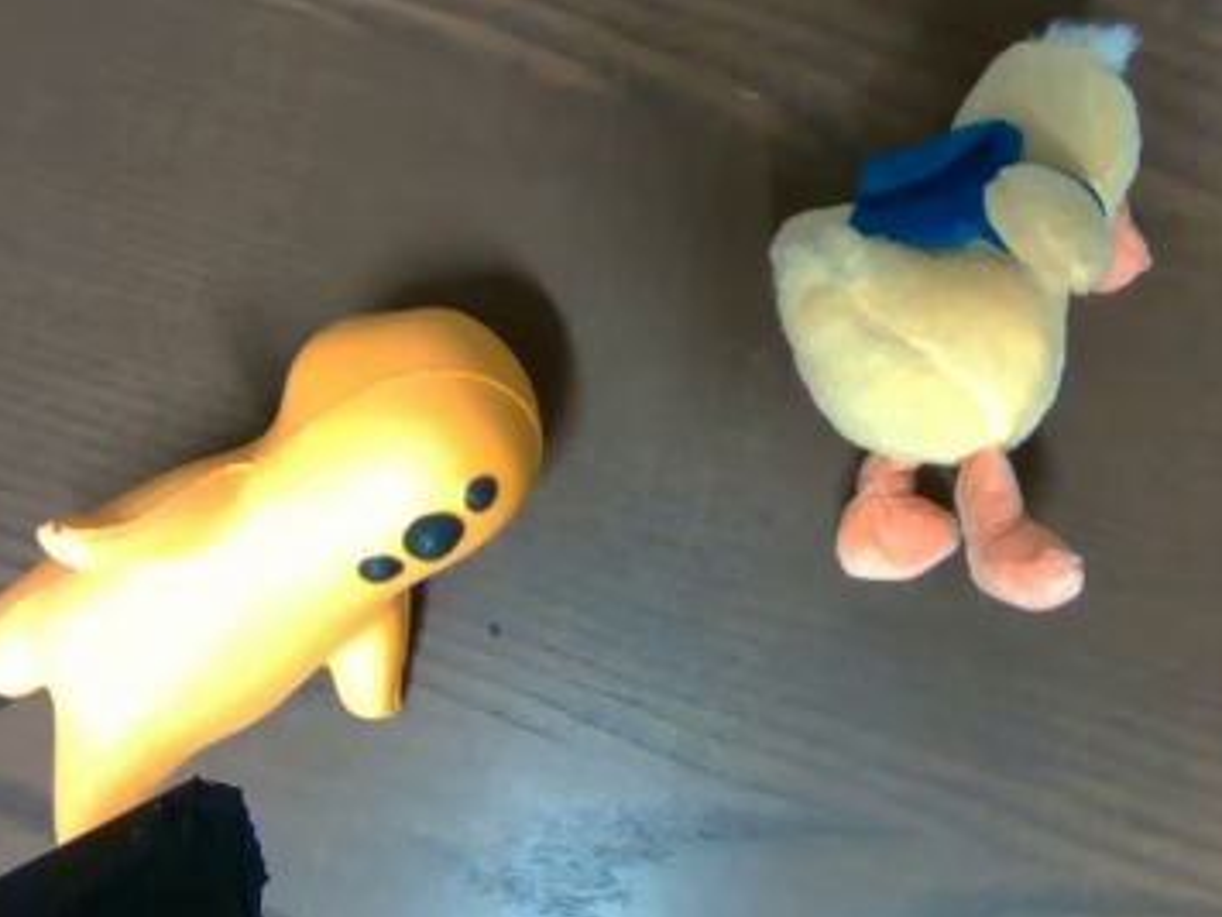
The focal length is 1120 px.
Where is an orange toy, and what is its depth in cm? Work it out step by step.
Position in the image: (228, 585)
Opposite edges: (56, 732), (534, 397)
Size in the image = √((534 - 56)² + (732 - 397)²) = 584 px
Real size ≈ 13.0 cm
Depth = focal length × real size / size in the image = 1120 × 13.0 / 584 = 24.9 cm
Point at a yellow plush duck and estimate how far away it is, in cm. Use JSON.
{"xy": [931, 276], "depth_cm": 25.6}
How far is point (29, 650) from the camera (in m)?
0.249
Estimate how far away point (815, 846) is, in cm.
30.8
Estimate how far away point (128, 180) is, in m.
0.313
